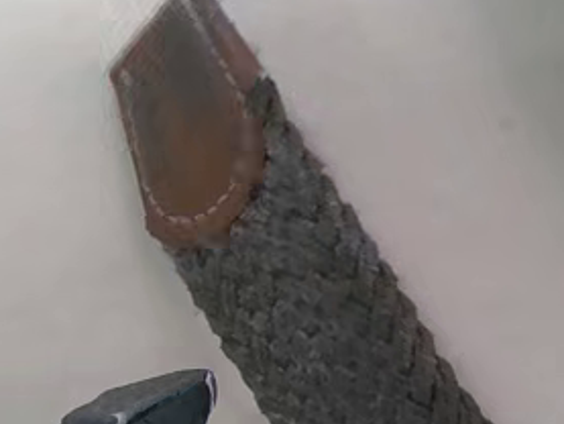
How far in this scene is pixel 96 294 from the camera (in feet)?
0.414

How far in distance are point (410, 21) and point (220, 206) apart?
4.8cm

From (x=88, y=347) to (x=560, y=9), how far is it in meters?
0.094

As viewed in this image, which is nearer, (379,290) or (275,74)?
(379,290)

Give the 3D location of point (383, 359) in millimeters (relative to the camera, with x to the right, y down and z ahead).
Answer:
(14, 20, 106)

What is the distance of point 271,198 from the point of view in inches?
4.59

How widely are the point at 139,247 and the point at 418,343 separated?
0.047 meters

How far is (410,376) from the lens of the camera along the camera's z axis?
0.342ft

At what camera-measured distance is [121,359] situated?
0.399 ft

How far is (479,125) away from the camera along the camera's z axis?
13.0 centimetres

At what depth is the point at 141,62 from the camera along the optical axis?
0.133 metres

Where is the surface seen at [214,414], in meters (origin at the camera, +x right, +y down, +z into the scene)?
(-0.010, 0.029, 0.117)

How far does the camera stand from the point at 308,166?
0.390ft

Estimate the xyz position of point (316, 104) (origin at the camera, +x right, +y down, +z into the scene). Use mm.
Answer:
(6, -17, 135)

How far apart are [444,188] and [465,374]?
0.098 feet

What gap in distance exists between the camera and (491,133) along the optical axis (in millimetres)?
130

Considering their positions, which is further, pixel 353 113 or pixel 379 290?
pixel 353 113

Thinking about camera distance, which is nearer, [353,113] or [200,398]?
[200,398]

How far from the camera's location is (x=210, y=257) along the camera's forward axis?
119mm

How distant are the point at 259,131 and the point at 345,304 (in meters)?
0.028
